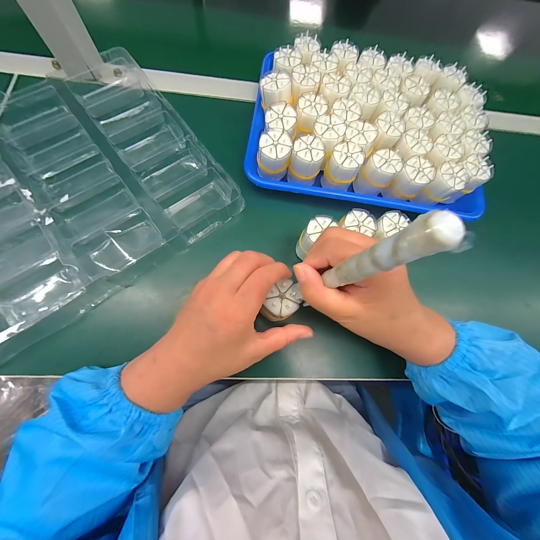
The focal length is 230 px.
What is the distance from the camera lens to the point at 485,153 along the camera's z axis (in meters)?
0.295

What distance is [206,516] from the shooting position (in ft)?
0.557

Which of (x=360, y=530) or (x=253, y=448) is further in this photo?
(x=253, y=448)

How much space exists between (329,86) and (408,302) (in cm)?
29.1

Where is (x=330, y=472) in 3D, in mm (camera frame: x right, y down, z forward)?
(56, 186, 211)

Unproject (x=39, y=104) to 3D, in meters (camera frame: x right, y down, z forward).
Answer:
(-0.309, -0.222, 0.310)

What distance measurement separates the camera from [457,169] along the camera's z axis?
0.282 m

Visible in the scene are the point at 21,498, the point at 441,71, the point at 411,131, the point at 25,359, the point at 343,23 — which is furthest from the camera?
the point at 343,23

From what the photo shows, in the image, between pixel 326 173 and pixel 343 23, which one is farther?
pixel 343 23

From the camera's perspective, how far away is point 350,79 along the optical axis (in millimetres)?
307

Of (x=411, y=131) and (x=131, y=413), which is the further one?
(x=411, y=131)

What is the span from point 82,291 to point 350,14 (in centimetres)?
176.1

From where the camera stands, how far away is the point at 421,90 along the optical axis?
1.039 ft

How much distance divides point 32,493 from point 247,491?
6.33 inches

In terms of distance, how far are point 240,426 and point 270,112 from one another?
369mm

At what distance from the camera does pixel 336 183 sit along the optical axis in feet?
0.986

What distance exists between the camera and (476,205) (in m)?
0.319

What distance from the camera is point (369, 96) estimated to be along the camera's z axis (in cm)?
30.3

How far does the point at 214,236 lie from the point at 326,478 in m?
0.283

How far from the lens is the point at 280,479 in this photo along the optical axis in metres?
0.204

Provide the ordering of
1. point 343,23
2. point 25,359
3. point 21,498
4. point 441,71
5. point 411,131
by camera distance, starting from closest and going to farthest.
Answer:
1. point 21,498
2. point 25,359
3. point 411,131
4. point 441,71
5. point 343,23

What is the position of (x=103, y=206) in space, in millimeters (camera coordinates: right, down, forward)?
(-212, -80, 294)

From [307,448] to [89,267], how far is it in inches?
11.67
